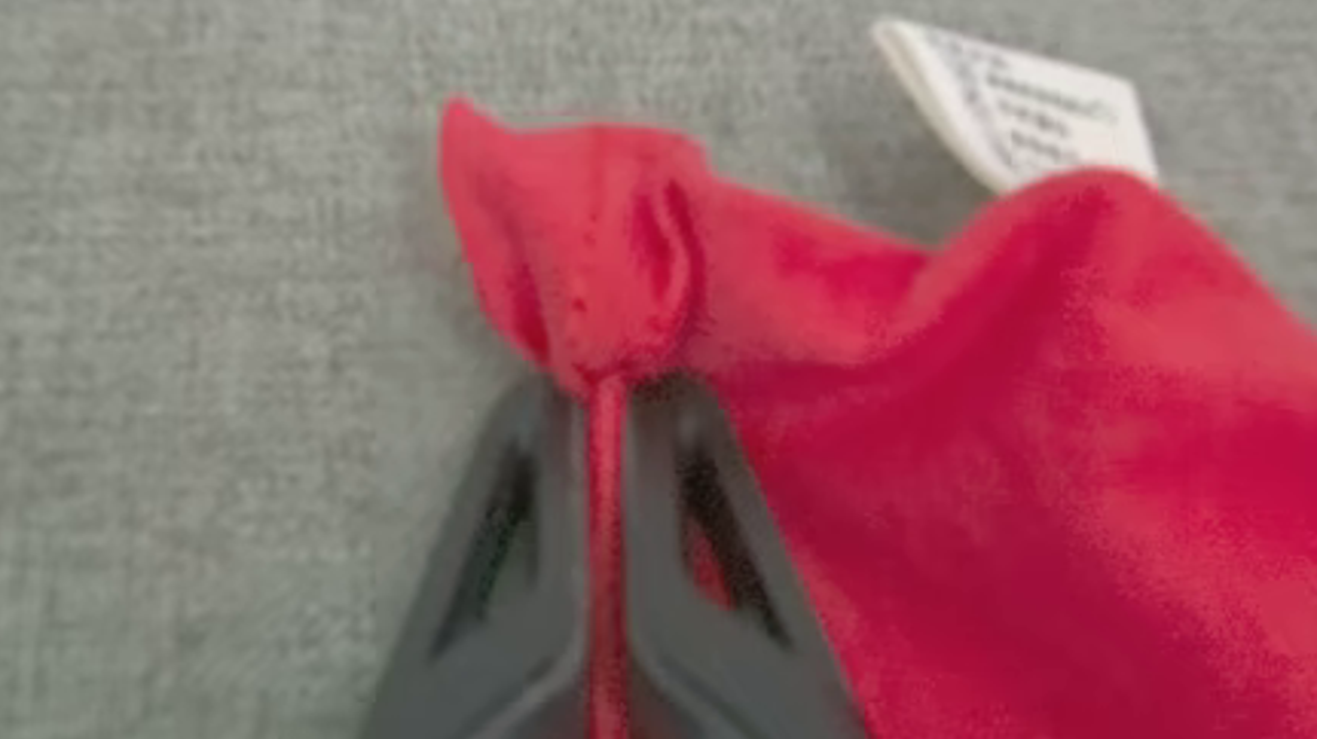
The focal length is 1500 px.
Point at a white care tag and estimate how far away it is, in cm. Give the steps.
Location: (1019, 105)
Edges: (906, 93), (1156, 163)
Size in pixels = √((1156 − 906)² + (163 − 93)²) = 260 px
Physical size ≈ 2.2 cm
Depth = focal length × physical size / size in pixels = 1500 × 2.2 / 260 = 12.7 cm
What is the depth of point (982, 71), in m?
0.118
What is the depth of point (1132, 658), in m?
0.091
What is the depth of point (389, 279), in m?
0.108
